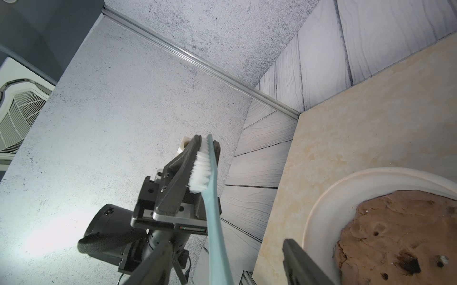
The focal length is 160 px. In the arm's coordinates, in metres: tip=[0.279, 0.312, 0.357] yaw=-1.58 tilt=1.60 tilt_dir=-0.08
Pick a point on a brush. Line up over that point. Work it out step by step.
Brush: pixel (203, 174)
Where the gripper would land: right of the picture
Offset right in the picture ≈ -0.007 m
Offset up in the picture ≈ 0.065 m
Picture right, in the arm's axes = (cos(yaw), sin(yaw)) = (cos(-1.58), sin(-1.58)) = (-0.009, -1.000)
Picture up, in the arm's axes = (-sin(yaw), cos(yaw)) = (1.000, -0.009)
Move = offset right × picture right + offset up × picture up = -0.007 × (-0.009, -1.000) + 0.065 × (1.000, -0.009) = (0.065, 0.006) m
Goal = tip + move = (0.279, 0.312) + (0.065, 0.006) = (0.344, 0.318) m
Distance to move = √(0.065² + 0.006²) = 0.065 m
Lined up before the move (within 0.02 m)? 0.065 ≥ 0.02, so no
